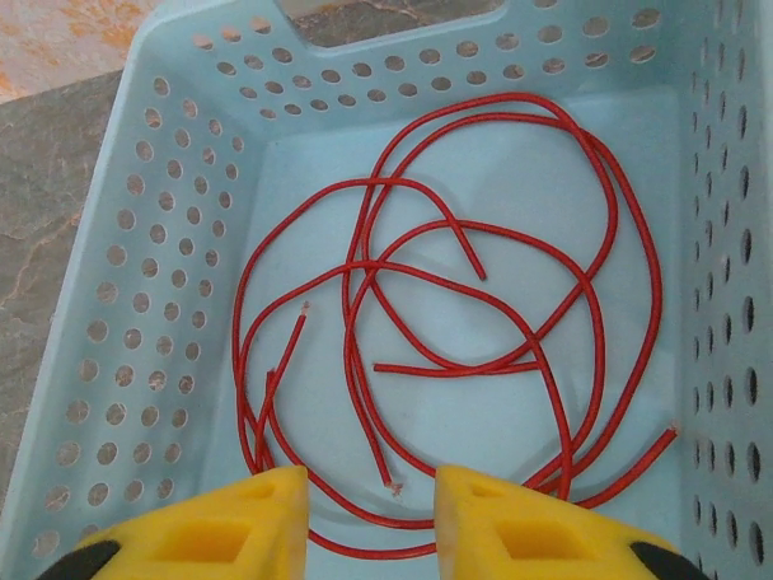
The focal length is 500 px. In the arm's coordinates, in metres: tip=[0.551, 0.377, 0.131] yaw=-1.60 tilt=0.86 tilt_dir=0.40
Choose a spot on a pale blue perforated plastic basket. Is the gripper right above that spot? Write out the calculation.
Pale blue perforated plastic basket: at (150, 255)
Where the gripper would land: (492, 474)
Offset right in the image ≈ -0.121 m
Offset up in the image ≈ 0.086 m
Image right, in the arm's axes = (cos(yaw), sin(yaw)) = (cos(-1.60), sin(-1.60)) = (-0.029, -1.000)
Image up, in the arm's axes = (-sin(yaw), cos(yaw)) = (1.000, -0.029)
Move = offset right × image right + offset up × image up = -0.121 × (-0.029, -1.000) + 0.086 × (1.000, -0.029) = (0.090, 0.119) m
Target = tip + move = (0.551, 0.377) + (0.090, 0.119) = (0.641, 0.496) m
Distance to move = √(0.090² + 0.119²) = 0.149 m
Lined up (within 0.02 m)? 0.149 ≥ 0.02, so no
